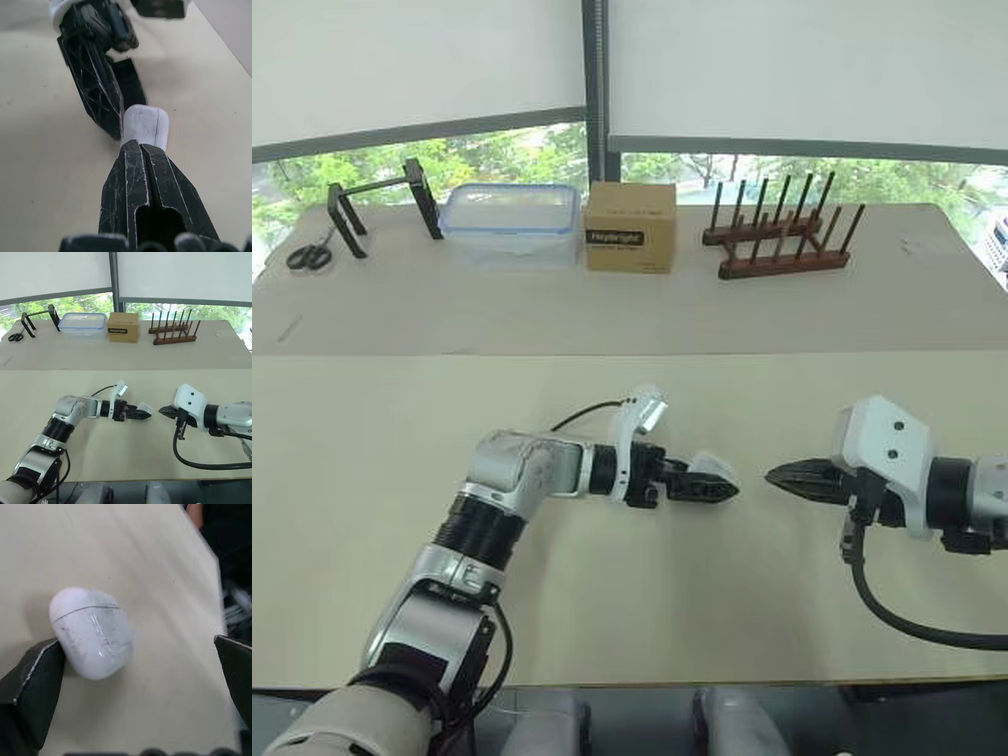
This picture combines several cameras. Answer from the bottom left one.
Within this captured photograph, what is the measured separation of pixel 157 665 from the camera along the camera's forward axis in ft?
0.468

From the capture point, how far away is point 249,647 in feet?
0.251

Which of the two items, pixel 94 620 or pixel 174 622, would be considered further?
pixel 174 622

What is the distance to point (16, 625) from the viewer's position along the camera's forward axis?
8.6 centimetres

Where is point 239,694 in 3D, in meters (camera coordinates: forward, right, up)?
(0.081, 0.045, -0.025)

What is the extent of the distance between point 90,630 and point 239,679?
0.062 m

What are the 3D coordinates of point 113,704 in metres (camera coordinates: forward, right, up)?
(0.104, -0.006, -0.038)

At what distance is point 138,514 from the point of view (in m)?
0.231

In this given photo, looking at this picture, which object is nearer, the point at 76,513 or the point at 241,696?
the point at 241,696

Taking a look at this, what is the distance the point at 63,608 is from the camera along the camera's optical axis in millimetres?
85

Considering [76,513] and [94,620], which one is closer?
[94,620]

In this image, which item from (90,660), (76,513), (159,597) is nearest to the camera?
(90,660)

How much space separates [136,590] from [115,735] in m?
0.106

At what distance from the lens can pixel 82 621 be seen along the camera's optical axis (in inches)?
3.34

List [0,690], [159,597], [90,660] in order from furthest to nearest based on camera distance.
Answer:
[159,597] > [90,660] > [0,690]

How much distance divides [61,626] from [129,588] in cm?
8.6

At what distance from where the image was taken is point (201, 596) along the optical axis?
0.277 meters

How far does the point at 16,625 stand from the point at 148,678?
81 millimetres

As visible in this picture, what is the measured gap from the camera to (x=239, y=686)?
8.1cm

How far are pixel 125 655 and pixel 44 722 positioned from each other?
43mm

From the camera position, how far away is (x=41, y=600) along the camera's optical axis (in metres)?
0.100

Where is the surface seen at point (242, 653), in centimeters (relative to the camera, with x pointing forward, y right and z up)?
(7.9, 4.4, -0.9)

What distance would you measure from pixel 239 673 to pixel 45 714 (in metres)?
0.074
